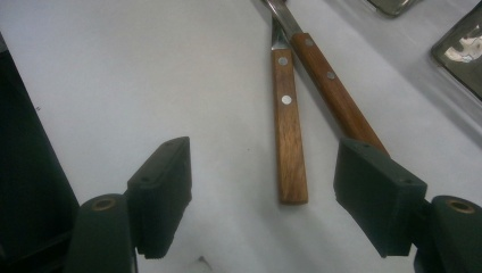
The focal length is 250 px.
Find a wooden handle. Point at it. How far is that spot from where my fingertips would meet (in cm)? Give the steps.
Where the fingertips would meet: at (260, 150), depth ≈ 11.2 cm
Wooden handle: at (291, 175), depth ≈ 13.8 cm
Forward = object depth - fingertip depth = 13.8 - 11.2 = 2.6 cm
Right of the fingertips ≈ 2.0 cm
Down from the fingertips ≈ 1.5 cm
Total distance = √(forward² + right² + down²) = √(2.6² + 2.0² + 1.5²) = 3.6 cm
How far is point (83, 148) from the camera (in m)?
0.16
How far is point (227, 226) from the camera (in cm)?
14.1
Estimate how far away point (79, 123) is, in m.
0.16
